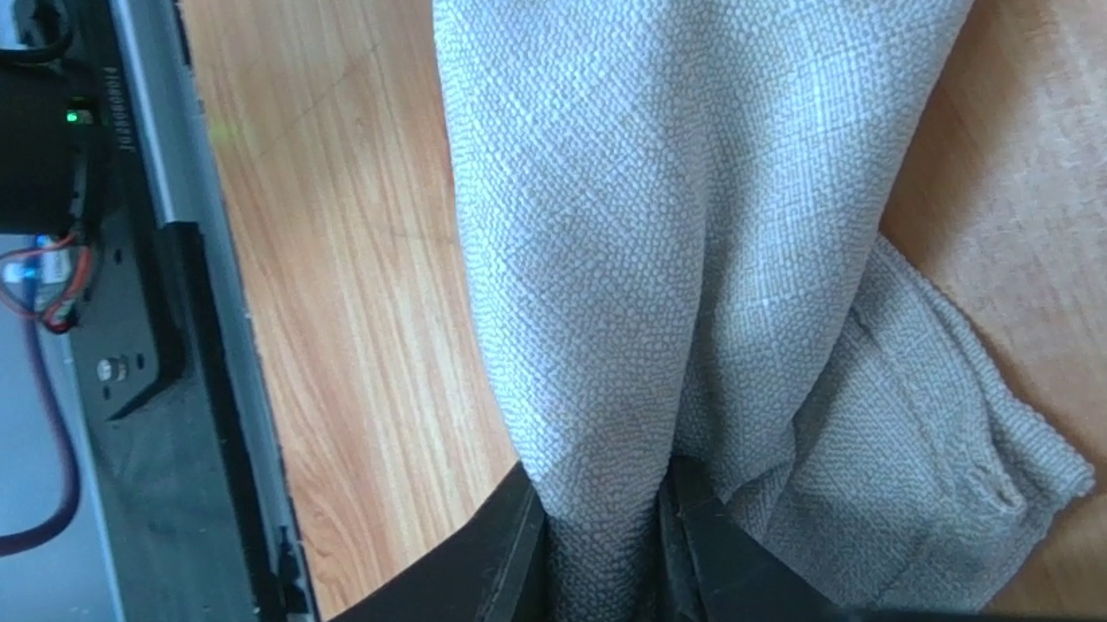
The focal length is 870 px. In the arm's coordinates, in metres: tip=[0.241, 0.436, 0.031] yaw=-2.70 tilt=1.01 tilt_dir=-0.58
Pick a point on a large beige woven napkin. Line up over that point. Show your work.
Large beige woven napkin: at (696, 38)
Spot straight below the gripper: (660, 459)
Error right in the image: about 0.033 m
Error up in the image: about 0.062 m
Image right, in the arm's axes = (cos(yaw), sin(yaw)) = (cos(-2.70), sin(-2.70)) = (-0.904, -0.427)
Image up, in the arm's axes = (-sin(yaw), cos(yaw)) = (0.427, -0.904)
Move = error right * image right + error up * image up = 0.033 * (-0.904, -0.427) + 0.062 * (0.427, -0.904) = (-0.003, -0.070) m
New position = tip + move = (0.241, 0.436) + (-0.003, -0.070) = (0.238, 0.366) m
Length of the move = sqrt((-0.003)^2 + (-0.070)^2) = 0.070 m
Lined up before moving (within 0.02 m)? 0.070 >= 0.02, so no
